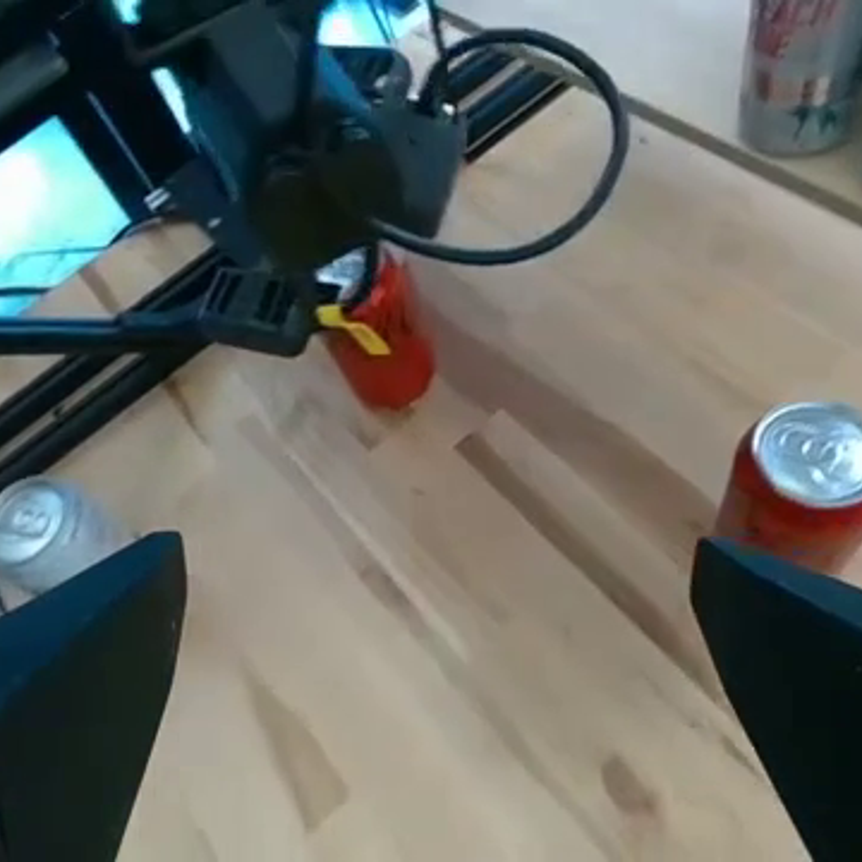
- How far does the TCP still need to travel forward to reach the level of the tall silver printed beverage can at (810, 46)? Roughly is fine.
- 11 in.
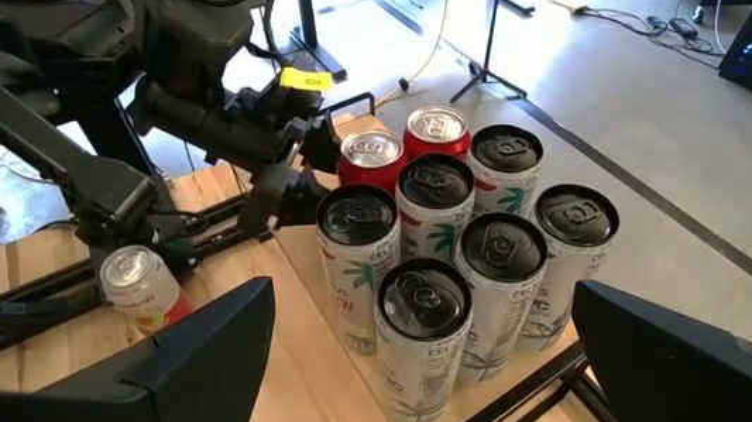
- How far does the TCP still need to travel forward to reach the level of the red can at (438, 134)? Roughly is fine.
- 12 in.
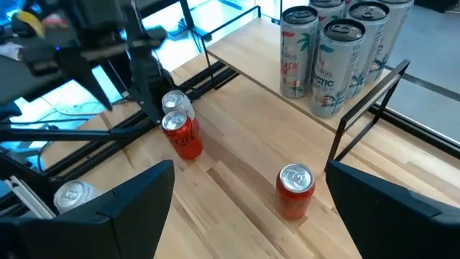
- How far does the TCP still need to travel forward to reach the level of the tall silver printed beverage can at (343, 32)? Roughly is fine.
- 9 in.
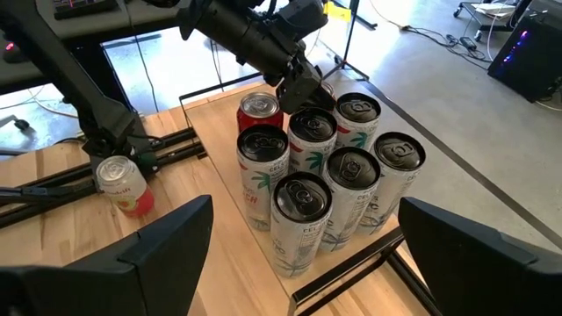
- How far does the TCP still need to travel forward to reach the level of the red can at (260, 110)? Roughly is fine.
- 11 in.
